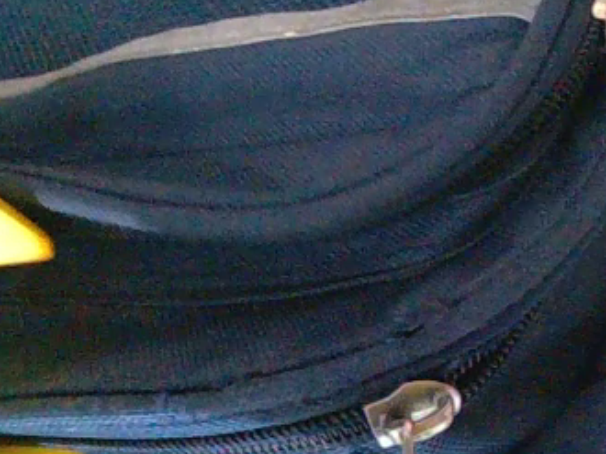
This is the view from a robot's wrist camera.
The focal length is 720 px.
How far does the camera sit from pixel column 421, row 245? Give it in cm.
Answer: 10.9 centimeters
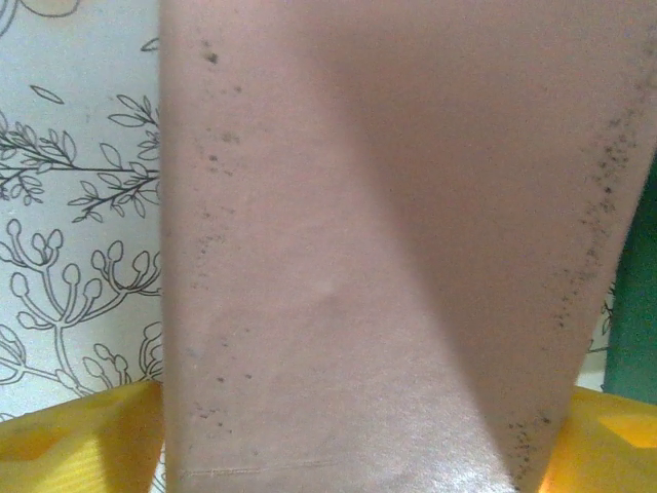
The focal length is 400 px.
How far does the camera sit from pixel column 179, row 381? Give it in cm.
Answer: 6.2 centimeters
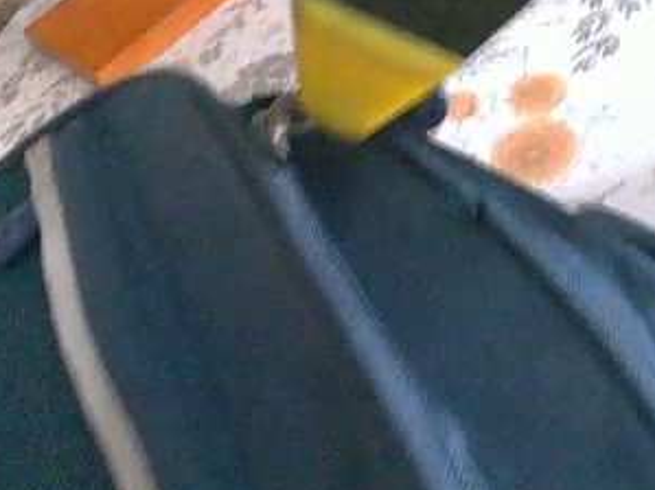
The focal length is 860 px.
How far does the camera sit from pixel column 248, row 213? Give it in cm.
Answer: 19.3 centimeters
